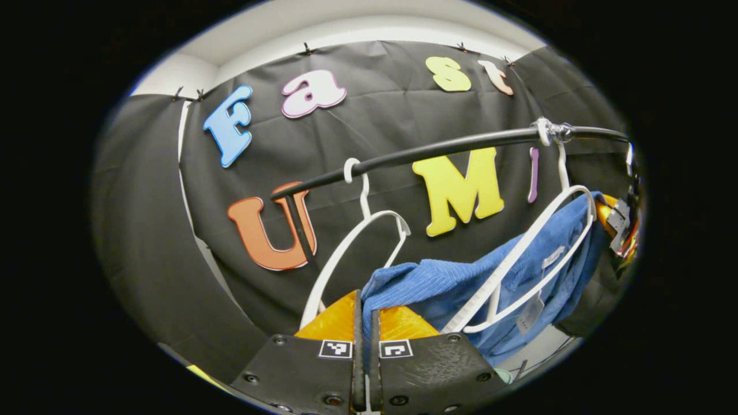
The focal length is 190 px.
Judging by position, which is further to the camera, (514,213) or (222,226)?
(514,213)

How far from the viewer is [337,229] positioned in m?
0.512

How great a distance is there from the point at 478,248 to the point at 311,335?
0.678 m

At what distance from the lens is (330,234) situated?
1.679ft

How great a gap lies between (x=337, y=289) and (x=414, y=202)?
0.389 meters

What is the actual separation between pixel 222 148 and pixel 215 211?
238 mm

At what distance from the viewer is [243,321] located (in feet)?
1.398

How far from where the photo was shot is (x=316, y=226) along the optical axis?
19.68 inches

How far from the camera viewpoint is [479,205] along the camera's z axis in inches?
21.55

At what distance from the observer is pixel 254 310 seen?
51.3 cm

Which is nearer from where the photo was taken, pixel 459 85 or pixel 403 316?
pixel 403 316

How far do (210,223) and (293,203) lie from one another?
0.434m

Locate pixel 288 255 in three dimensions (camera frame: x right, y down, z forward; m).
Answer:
(-0.234, 0.143, 0.490)

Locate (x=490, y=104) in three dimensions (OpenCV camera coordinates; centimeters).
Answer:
(49.6, -49.6, 50.0)

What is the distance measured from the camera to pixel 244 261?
0.483m

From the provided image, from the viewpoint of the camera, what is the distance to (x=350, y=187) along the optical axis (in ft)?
1.623

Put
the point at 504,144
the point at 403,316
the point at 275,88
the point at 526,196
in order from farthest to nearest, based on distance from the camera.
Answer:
the point at 526,196
the point at 275,88
the point at 504,144
the point at 403,316

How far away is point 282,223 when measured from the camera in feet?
1.597

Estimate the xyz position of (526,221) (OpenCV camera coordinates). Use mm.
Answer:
(675, 44, 570)

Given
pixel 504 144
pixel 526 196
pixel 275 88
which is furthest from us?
pixel 526 196

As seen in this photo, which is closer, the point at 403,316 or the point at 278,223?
the point at 403,316

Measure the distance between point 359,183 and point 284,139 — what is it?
0.873 ft

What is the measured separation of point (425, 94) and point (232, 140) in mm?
652
